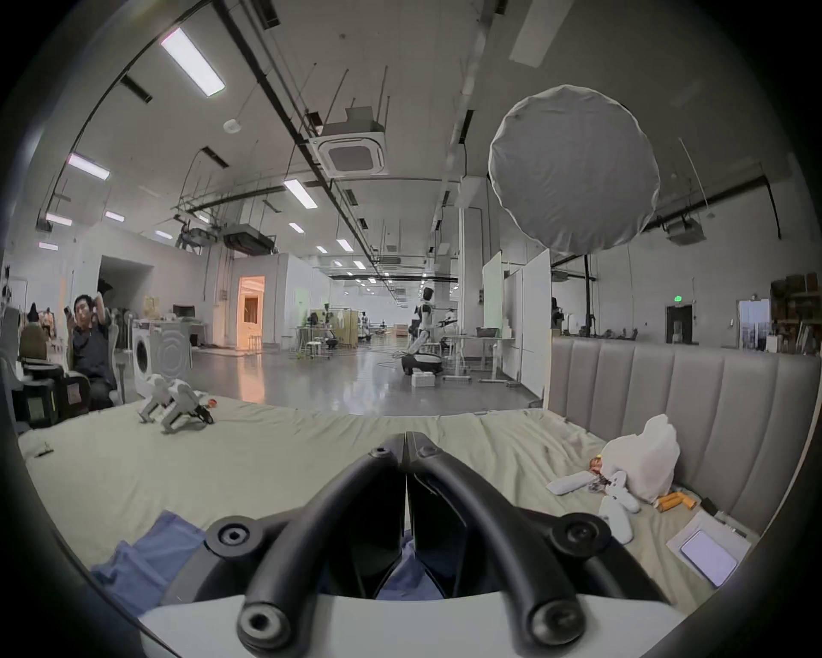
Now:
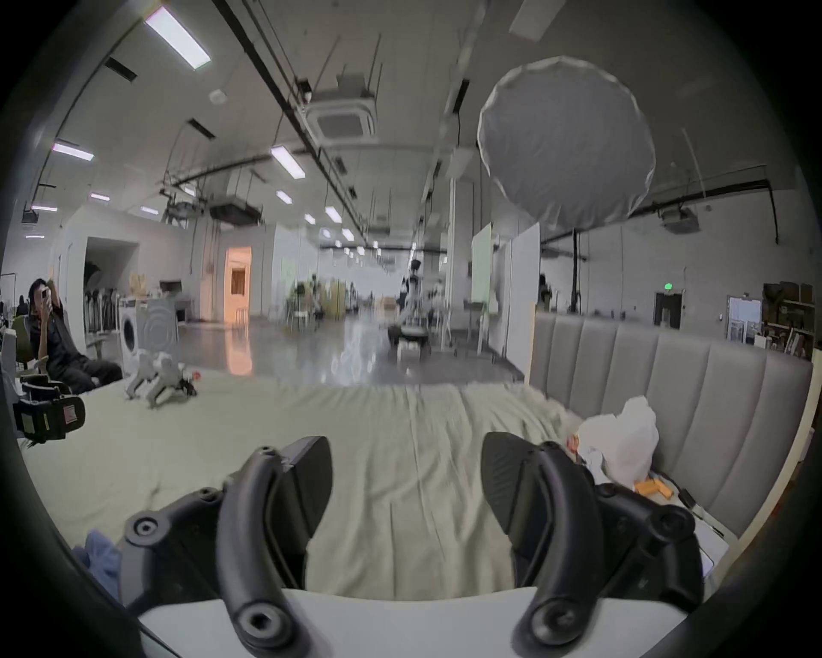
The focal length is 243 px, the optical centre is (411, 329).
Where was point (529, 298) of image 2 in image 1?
[544, 324]
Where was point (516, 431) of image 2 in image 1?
[539, 457]
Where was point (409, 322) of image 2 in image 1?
[422, 350]
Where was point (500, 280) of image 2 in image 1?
[512, 306]
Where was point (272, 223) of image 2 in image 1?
[285, 252]
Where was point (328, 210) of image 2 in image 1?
[339, 240]
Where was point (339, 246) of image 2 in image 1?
[351, 275]
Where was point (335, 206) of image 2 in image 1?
[346, 236]
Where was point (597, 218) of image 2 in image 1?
[607, 241]
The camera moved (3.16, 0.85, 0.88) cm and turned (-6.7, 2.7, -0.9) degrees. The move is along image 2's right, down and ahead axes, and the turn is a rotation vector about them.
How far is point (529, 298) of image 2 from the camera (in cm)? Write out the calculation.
In image 1: (544, 324)
Lens distortion: too large to triangulate
Estimated depth ≈ 264.1 cm
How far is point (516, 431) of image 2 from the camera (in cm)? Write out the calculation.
In image 1: (539, 457)
Lens distortion: too large to triangulate
Estimated depth ≈ 64.6 cm
